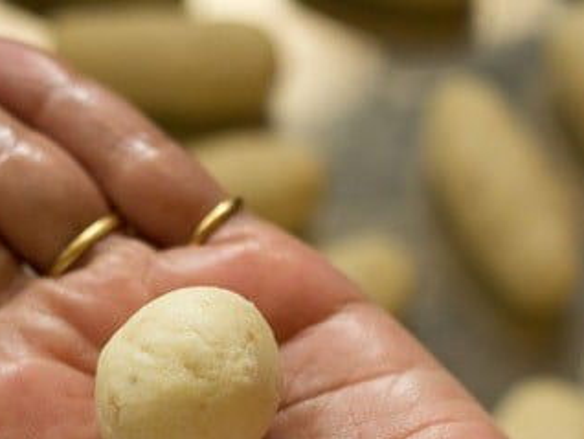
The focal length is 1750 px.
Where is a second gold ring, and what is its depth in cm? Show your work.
Location: (85, 243)
Opposite edges: (48, 274), (118, 215)
Apparent size = sqrt((118 - 48)^2 + (274 - 215)^2) = 92 px
Physical size ≈ 1.7 cm
Depth = focal length * physical size / apparent size = 1750 * 1.7 / 92 = 32.3 cm
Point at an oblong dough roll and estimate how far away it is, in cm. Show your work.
Location: (502, 197)
Opposite edges: (445, 79), (557, 315)
Apparent size = sqrt((557 - 445)^2 + (315 - 79)^2) = 261 px
Physical size ≈ 6.2 cm
Depth = focal length * physical size / apparent size = 1750 * 6.2 / 261 = 41.6 cm
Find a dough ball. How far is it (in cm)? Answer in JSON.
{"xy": [188, 388], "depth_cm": 29.4}
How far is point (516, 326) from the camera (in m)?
0.419
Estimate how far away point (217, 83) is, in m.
0.423
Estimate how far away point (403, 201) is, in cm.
43.6
